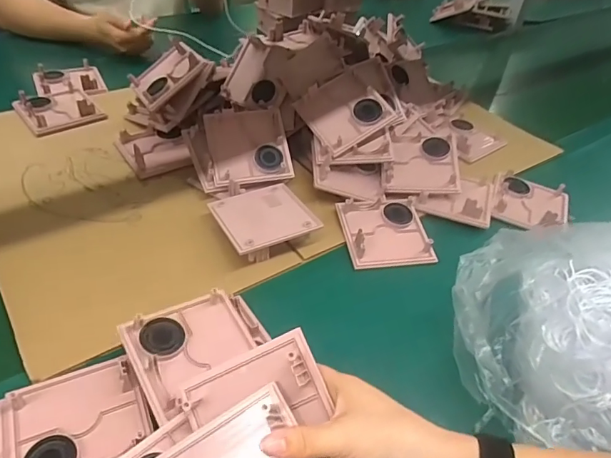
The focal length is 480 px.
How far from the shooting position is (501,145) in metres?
0.847

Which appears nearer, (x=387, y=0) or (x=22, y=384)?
(x=22, y=384)

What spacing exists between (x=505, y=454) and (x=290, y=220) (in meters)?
0.343

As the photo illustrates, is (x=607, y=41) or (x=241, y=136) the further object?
(x=607, y=41)

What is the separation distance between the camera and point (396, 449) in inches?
11.86

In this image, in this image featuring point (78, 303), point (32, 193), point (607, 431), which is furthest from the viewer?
point (32, 193)

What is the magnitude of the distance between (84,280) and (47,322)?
0.206 ft

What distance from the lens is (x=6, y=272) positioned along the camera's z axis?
0.516m

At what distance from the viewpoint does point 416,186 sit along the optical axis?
26.00 inches

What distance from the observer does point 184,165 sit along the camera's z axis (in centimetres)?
67.0

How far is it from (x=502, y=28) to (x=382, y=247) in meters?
1.017

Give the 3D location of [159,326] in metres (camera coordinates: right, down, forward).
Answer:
(-0.133, 0.089, 0.433)

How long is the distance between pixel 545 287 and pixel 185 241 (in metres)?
0.391

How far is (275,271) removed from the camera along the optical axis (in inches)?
21.91

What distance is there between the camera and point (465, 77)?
53.60 inches

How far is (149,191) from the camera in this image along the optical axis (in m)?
0.638

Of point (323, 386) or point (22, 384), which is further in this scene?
point (22, 384)

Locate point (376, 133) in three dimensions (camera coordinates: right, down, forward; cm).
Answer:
(10.3, -13.8, 69.0)

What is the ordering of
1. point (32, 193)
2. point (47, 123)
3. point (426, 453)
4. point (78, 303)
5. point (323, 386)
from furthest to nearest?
point (47, 123), point (32, 193), point (78, 303), point (323, 386), point (426, 453)

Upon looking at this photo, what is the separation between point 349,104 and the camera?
66.6 centimetres

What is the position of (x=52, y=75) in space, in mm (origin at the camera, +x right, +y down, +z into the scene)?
(-446, -270, 837)

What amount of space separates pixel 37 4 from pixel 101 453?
95.1 centimetres

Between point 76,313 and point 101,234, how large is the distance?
11.4 cm
